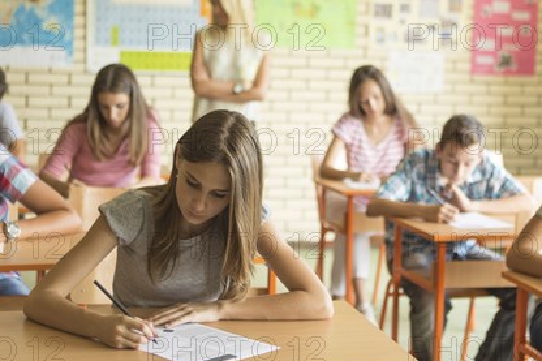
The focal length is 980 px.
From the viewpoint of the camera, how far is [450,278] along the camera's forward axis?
3815 mm

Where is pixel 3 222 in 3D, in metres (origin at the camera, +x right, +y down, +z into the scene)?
(-0.92, 0.14, 3.38)

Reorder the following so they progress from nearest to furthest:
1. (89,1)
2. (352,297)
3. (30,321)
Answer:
1. (30,321)
2. (352,297)
3. (89,1)

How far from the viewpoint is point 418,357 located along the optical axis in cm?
401

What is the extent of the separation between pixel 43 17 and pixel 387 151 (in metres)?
2.76

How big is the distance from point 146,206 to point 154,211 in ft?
0.08

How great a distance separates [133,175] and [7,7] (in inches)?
97.0

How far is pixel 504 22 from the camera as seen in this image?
7551mm

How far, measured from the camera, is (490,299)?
592 cm

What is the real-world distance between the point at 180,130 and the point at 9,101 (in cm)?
121

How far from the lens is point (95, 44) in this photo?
6.83 m

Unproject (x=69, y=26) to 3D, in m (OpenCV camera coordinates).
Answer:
(-1.39, -1.06, 6.80)

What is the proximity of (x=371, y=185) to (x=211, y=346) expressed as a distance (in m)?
2.87

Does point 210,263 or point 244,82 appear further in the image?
point 244,82

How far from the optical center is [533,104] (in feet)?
25.2

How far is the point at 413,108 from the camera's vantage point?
7.48 m

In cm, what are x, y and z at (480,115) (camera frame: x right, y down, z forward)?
(162, -50, 761)

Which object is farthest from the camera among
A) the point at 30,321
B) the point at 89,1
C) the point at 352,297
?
the point at 89,1

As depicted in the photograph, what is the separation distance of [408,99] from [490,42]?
793 millimetres

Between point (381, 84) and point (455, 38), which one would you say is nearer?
point (381, 84)

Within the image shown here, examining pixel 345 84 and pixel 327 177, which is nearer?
pixel 327 177

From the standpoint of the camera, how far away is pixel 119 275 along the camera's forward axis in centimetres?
255

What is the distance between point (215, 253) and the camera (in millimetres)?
2527
